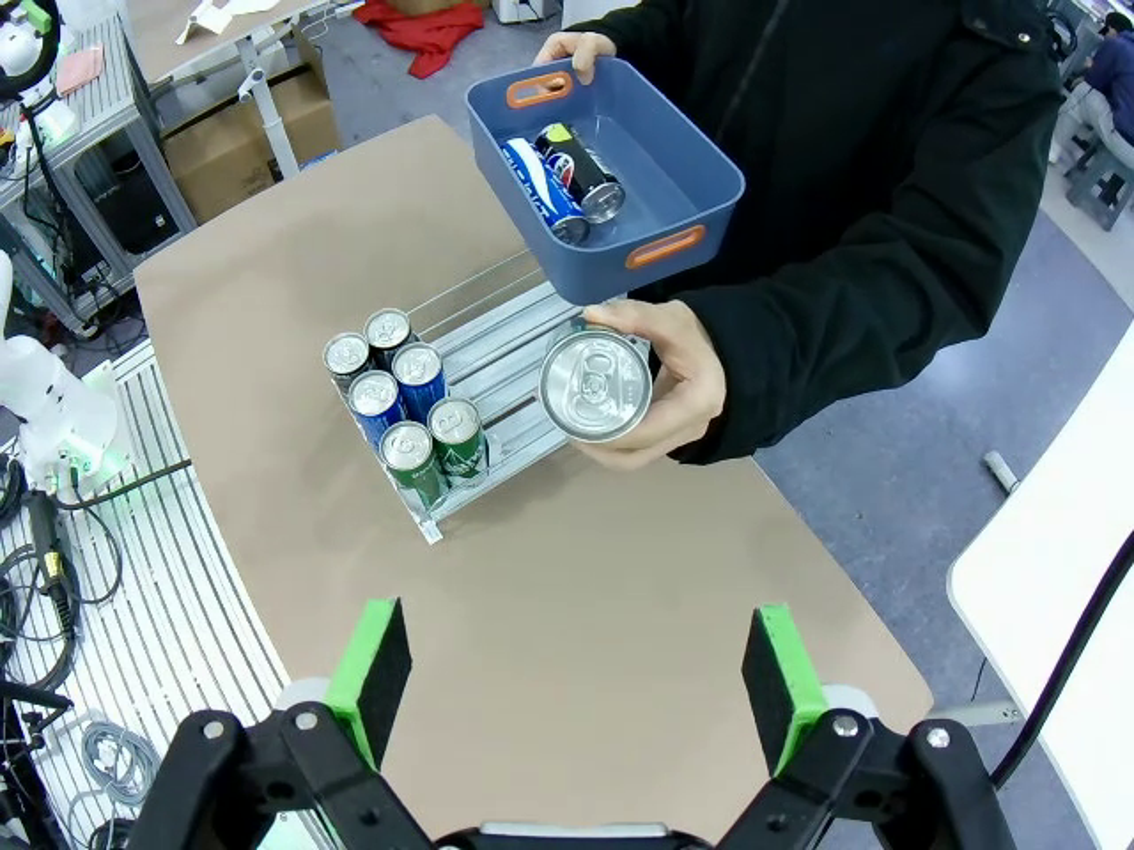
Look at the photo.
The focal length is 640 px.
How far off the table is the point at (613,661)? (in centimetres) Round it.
0

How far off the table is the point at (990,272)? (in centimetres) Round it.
35

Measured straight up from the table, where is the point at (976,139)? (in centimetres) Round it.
41

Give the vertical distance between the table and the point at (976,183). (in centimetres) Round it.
39

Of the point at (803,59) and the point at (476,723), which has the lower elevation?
point at (476,723)

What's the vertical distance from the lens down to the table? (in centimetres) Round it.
69

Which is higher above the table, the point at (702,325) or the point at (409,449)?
point at (702,325)

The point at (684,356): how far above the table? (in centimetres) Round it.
37

